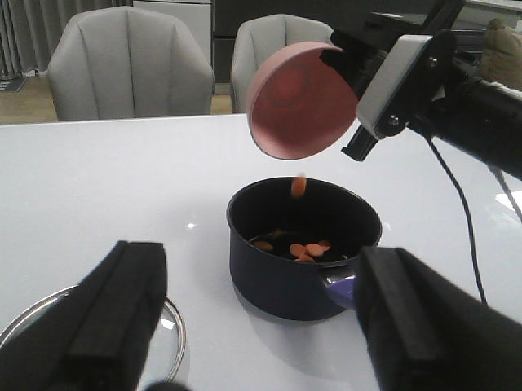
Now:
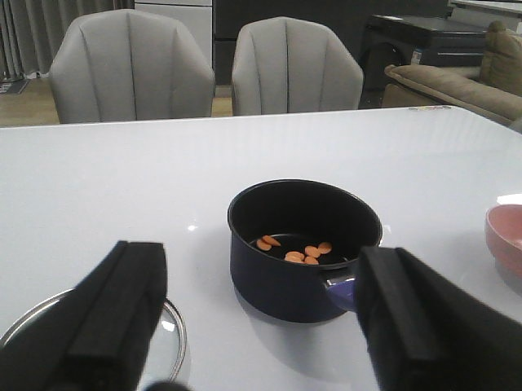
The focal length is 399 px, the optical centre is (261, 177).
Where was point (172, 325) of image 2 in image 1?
[171, 323]
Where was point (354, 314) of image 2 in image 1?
[354, 312]
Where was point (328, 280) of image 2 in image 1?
[328, 278]
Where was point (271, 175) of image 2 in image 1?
[270, 173]
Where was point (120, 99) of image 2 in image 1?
[118, 97]
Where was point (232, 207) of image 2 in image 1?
[231, 205]
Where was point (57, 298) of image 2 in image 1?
[55, 296]
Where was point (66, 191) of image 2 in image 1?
[64, 189]
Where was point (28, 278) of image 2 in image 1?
[26, 276]
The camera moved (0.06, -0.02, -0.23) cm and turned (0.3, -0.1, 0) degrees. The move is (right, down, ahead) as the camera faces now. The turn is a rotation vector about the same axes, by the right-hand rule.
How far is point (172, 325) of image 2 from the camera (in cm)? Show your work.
In image 1: (171, 323)
Lens distortion: small
With the camera's turn undone = (171, 323) rotated by (-0.3, 0.1, 0) degrees = (172, 325)
Parallax in x = 172 - 172 = 0 px, too small to triangulate
Estimated depth: about 40.7 cm
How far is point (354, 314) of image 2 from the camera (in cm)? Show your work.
In image 1: (354, 312)
Lens distortion: small
With the camera's turn undone = (354, 312) rotated by (-0.3, 0.1, 0) degrees = (355, 314)
Parallax in x = 355 - 354 = 1 px, too small to triangulate
Estimated depth: about 43.0 cm
